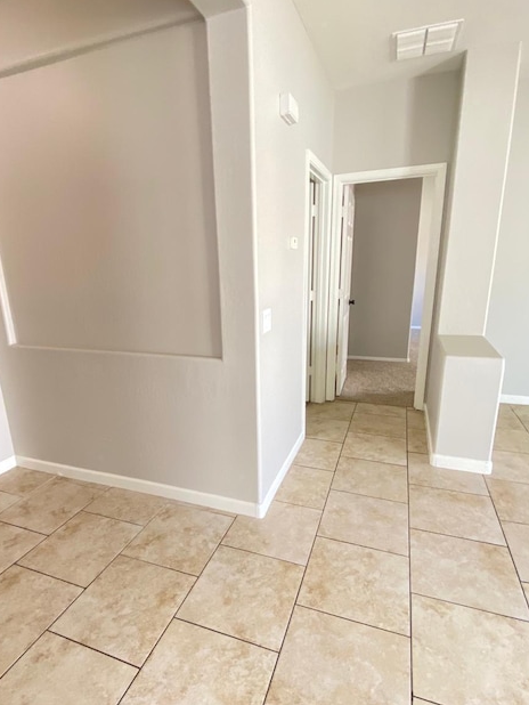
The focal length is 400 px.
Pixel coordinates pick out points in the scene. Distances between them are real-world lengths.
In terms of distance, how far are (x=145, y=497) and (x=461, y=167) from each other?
3.15 m

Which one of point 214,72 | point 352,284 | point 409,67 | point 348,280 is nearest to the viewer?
point 214,72

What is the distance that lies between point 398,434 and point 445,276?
50.7 inches

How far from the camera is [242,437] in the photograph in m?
2.15

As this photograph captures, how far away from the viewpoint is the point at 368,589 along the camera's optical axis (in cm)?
175

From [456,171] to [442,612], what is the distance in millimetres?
2805

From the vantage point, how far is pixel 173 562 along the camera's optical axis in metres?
1.89

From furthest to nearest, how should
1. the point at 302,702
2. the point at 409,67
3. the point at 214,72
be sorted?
the point at 409,67
the point at 214,72
the point at 302,702

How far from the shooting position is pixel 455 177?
9.99 feet

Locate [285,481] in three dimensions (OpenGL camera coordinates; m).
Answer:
(0.13, -0.86, -2.60)

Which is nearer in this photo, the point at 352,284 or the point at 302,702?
the point at 302,702

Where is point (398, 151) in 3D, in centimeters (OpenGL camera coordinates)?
(108, 164, -346)

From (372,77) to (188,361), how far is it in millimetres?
2759

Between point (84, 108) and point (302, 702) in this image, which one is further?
point (84, 108)

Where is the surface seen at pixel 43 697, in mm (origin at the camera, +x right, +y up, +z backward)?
(-763, -1193, -1271)

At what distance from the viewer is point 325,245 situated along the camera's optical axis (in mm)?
3710

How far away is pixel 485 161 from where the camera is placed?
2977mm

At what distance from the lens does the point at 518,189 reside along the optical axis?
369cm

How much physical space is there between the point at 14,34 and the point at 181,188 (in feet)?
4.05

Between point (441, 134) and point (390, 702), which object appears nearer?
point (390, 702)

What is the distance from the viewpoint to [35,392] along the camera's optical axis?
261cm

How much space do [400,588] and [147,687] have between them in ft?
3.65

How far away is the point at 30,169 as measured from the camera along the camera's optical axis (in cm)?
225
